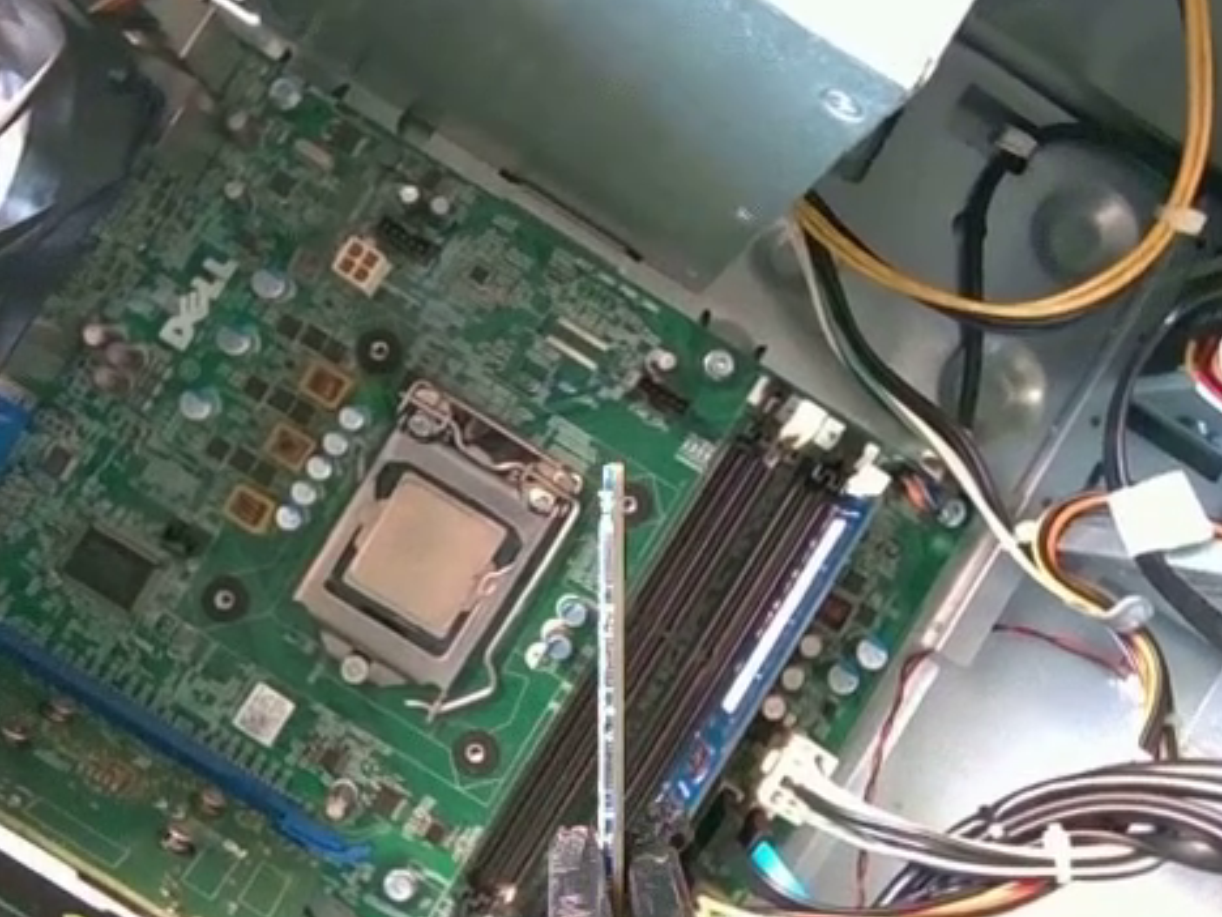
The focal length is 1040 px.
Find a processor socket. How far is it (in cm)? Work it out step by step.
Pixel: (453, 526)
Edges: (371, 657), (503, 432)
Span in pixels = sqrt((503 - 371)**2 + (657 - 432)**2) = 261 px
True span ~ 6.6 cm
Distance = focal length * true span / span in pixels = 1040 * 6.6 / 261 = 26.3 cm
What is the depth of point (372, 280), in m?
0.261
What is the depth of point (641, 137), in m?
0.198
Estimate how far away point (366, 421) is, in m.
0.265
